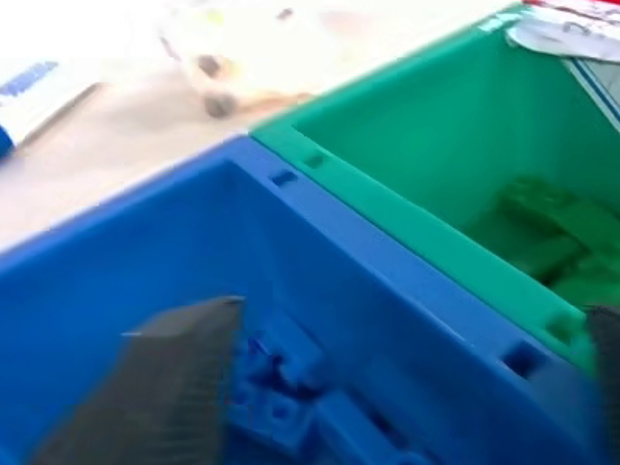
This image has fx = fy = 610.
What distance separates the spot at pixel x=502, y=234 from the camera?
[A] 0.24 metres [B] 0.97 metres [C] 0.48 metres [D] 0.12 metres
A

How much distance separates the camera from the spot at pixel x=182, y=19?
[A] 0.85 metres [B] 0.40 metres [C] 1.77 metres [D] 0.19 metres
B

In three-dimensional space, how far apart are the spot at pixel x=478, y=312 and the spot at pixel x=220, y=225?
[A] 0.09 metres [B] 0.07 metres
A

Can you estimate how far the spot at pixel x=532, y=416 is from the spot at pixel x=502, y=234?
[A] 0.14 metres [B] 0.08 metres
A

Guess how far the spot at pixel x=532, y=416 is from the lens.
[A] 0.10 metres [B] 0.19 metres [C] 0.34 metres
A

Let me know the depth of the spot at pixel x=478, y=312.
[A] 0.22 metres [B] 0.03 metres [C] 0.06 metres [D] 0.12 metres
D

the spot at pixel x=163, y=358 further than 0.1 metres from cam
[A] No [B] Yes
A

